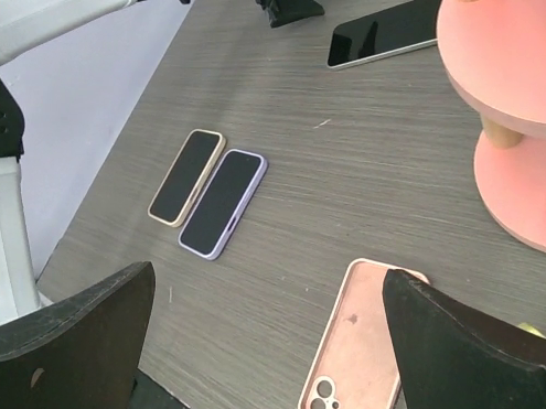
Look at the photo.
**Question:** I'd like the distance from the camera to point (188, 226). Answer in mm.
**Answer:** 580 mm

**Question:** Compared with point (2, 12), is point (47, 342) closer to the camera?
**Answer:** yes

**Question:** i need the depth for point (411, 318)
Answer in mm.
**Answer:** 116 mm

